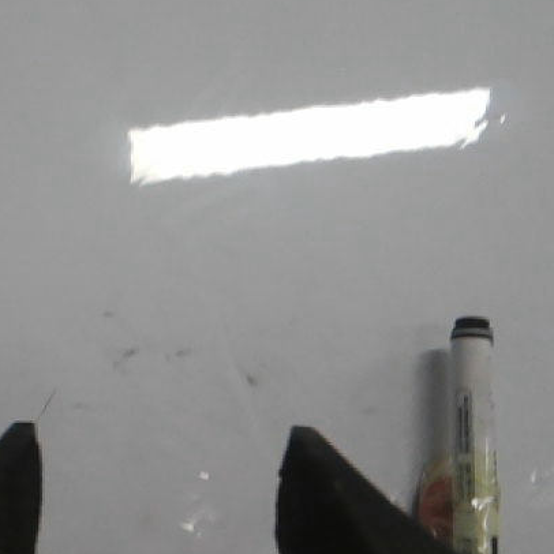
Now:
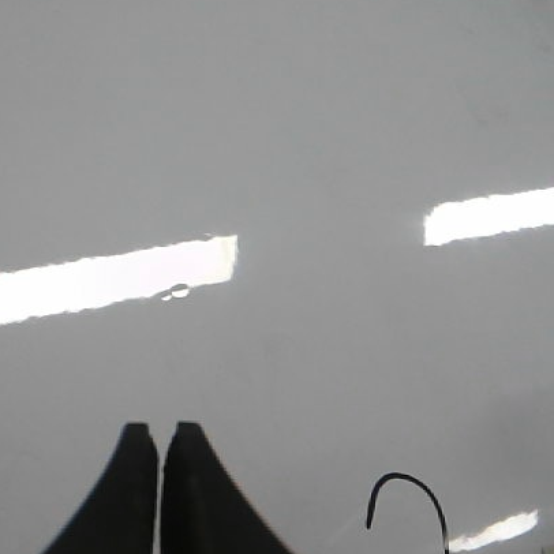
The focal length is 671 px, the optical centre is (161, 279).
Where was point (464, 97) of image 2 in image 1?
out of view
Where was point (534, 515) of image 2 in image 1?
out of view
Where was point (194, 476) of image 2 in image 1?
on the gripper
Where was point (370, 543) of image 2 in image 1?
out of view
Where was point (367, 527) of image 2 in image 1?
out of view
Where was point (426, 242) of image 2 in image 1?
out of view
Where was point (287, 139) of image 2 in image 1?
out of view
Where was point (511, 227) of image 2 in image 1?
out of view
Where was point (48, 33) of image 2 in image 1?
out of view
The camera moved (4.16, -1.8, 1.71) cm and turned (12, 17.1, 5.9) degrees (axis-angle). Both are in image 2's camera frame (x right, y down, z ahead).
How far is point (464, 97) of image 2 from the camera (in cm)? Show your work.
Match in image 1: out of view, so can't triangulate
Depth: about 49.0 cm
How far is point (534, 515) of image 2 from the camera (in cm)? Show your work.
Match in image 1: out of view, so can't triangulate
Depth: about 34.2 cm
